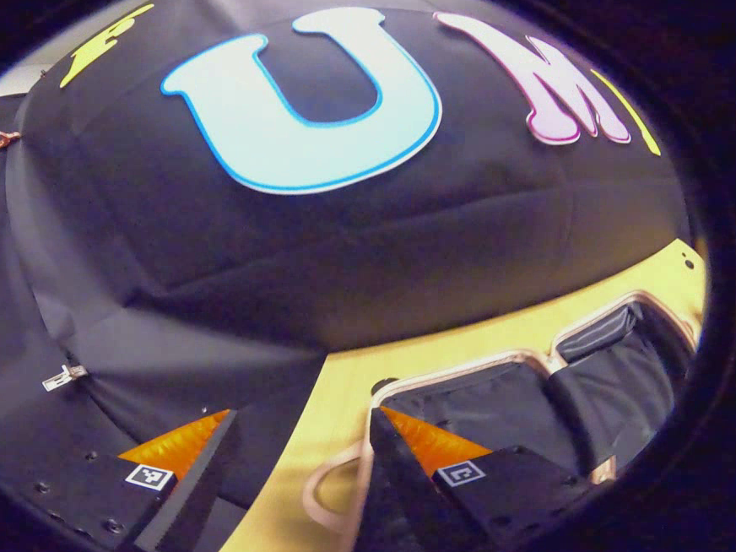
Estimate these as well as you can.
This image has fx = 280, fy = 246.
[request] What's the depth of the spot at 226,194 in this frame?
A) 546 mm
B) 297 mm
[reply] B
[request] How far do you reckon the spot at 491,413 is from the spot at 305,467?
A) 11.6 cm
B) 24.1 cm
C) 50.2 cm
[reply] B
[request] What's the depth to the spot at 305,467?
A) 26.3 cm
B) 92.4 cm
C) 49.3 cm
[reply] A
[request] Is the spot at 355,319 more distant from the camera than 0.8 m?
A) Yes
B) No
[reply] B
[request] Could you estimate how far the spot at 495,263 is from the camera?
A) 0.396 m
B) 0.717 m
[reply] A
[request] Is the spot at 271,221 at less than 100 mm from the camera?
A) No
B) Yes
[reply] A
